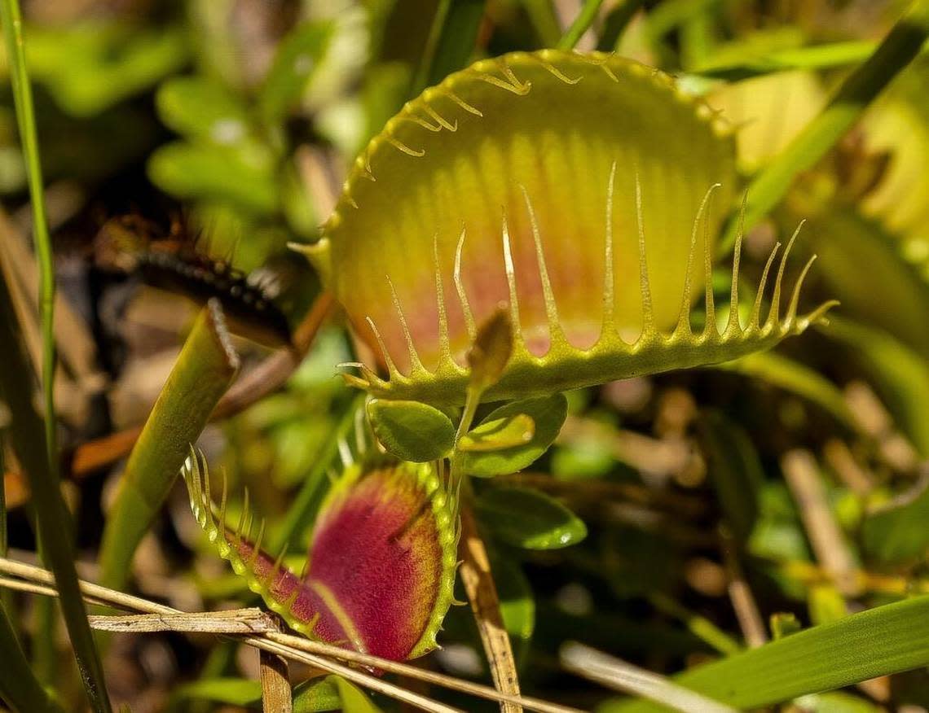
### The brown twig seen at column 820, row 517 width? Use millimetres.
2

